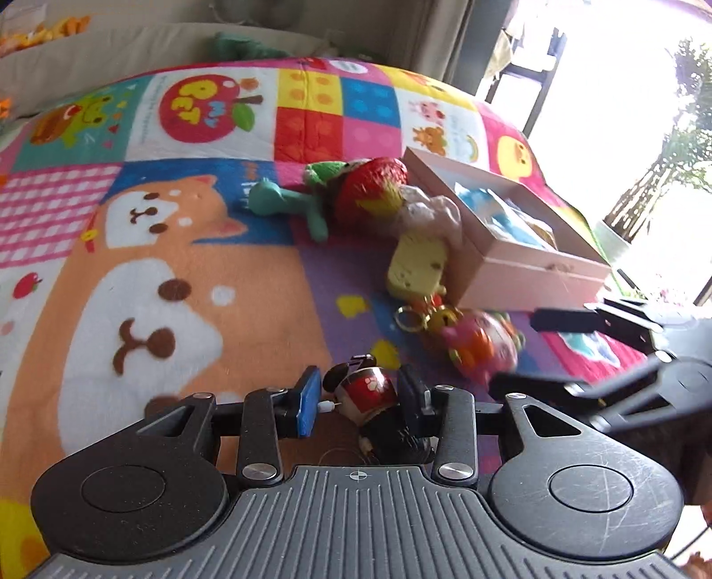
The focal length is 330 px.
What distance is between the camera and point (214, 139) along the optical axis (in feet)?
1.203

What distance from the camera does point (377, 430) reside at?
12.6 cm

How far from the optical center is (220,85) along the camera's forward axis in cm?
37.3

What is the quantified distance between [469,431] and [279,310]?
0.156 meters

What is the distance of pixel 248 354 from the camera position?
175 mm

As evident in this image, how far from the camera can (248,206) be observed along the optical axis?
27.6 centimetres

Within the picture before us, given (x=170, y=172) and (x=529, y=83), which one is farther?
(x=529, y=83)

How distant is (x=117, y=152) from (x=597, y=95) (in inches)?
113.93

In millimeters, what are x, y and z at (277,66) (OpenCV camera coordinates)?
(-127, -360, 426)

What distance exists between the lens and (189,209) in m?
0.263

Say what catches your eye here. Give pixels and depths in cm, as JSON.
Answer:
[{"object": "teal toy", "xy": [284, 200], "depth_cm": 27.9}, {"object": "red strawberry plush", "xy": [371, 186], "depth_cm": 26.2}, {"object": "small red-and-black doll keychain", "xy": [371, 394], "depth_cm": 12.9}, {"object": "colourful mat", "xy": [134, 249], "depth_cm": 21.0}, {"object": "yellow toast toy", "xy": [415, 267], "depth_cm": 24.3}]

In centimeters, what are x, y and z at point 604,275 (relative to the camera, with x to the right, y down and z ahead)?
(26.6, -2.0, 28.7)

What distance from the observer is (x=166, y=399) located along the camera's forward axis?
13.9cm

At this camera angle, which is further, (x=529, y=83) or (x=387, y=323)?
(x=529, y=83)

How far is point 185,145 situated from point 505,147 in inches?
23.01

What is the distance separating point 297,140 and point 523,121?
284.9 centimetres

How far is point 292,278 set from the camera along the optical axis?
233 millimetres

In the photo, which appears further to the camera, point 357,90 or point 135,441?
point 357,90
